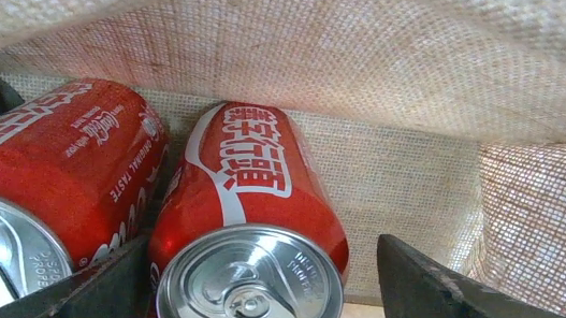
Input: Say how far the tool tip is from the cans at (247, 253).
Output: 41 millimetres.
